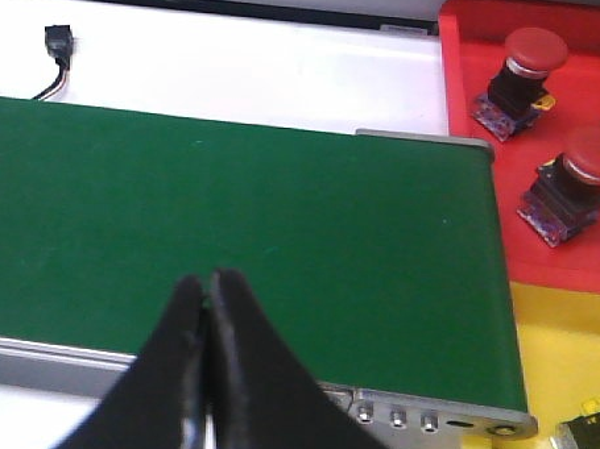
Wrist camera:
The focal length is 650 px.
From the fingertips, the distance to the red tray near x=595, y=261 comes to 37.1 cm.
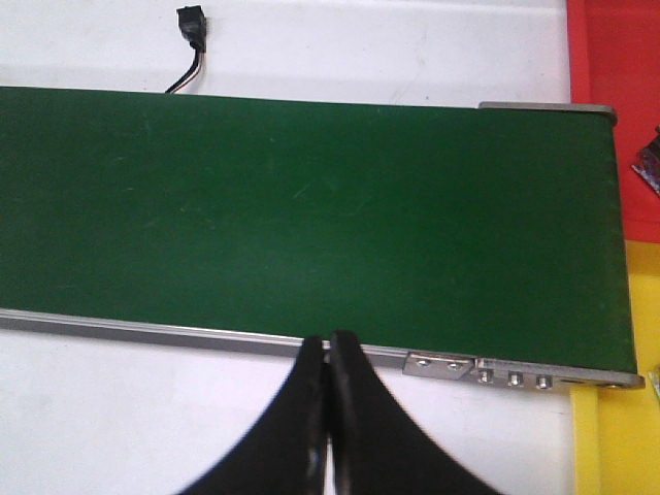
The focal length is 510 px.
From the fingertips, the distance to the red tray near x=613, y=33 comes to 41.3 cm.
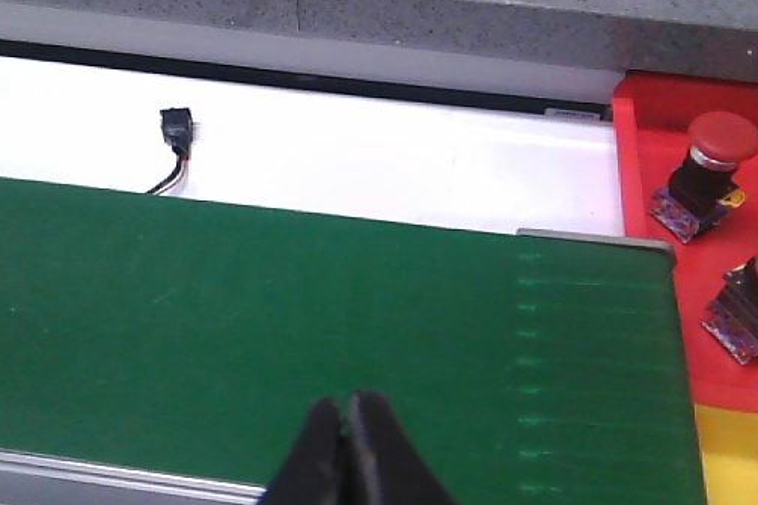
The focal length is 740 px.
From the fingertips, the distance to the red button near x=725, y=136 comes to 37.0 cm.
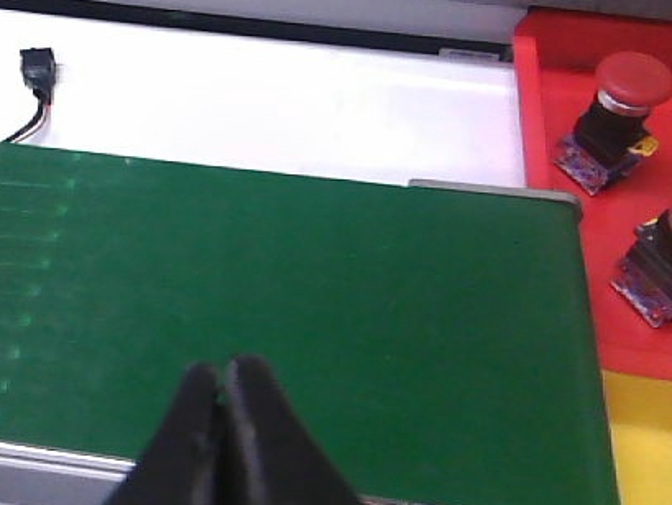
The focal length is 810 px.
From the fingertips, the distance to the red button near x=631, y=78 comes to 37.0 cm.
